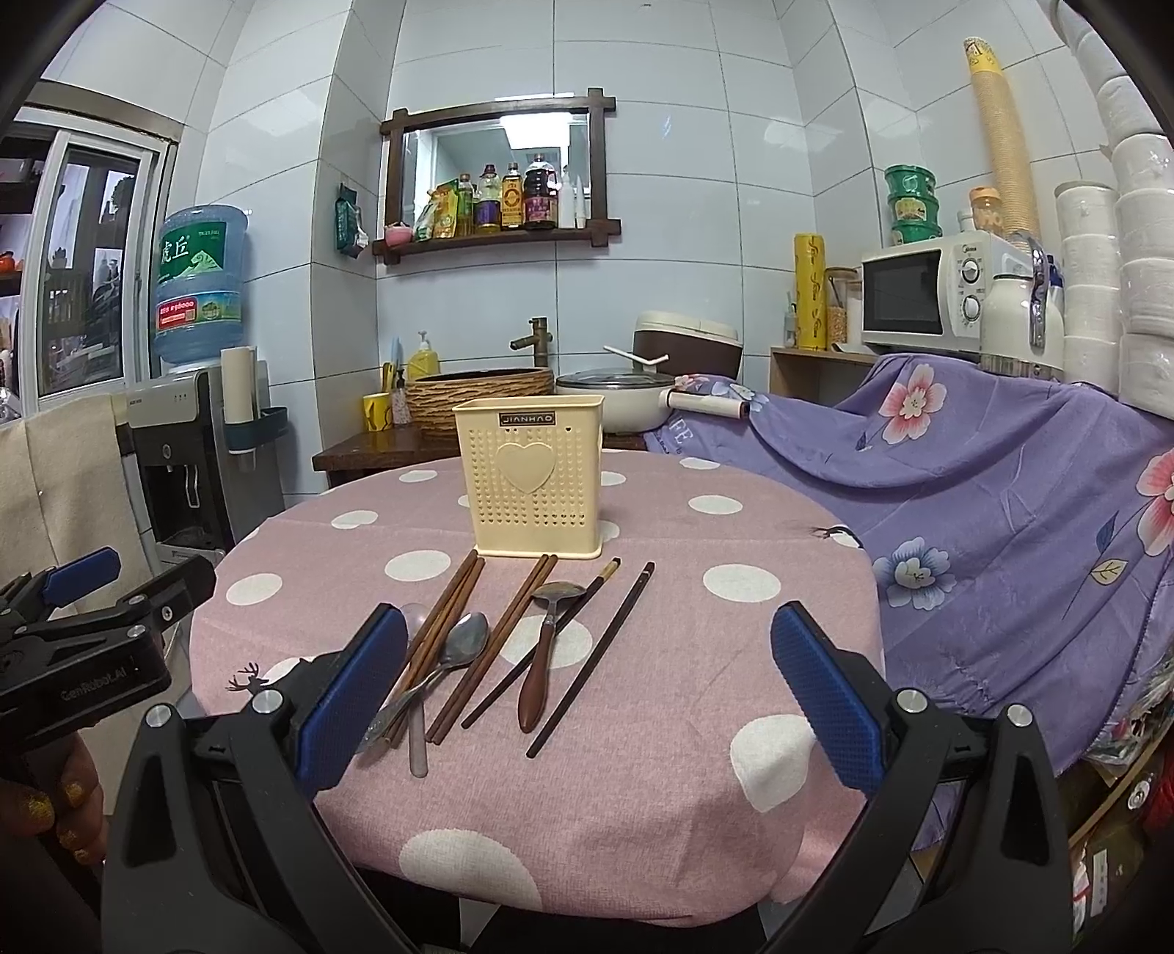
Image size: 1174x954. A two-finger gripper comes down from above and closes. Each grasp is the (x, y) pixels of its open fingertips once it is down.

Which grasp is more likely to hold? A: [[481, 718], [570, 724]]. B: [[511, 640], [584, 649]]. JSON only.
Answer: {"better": "B", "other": "off_balance"}

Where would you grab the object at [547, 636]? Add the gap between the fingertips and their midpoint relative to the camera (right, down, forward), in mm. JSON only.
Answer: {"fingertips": [[525, 645], [568, 649]], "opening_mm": 32, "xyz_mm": [-28, 125, 306]}

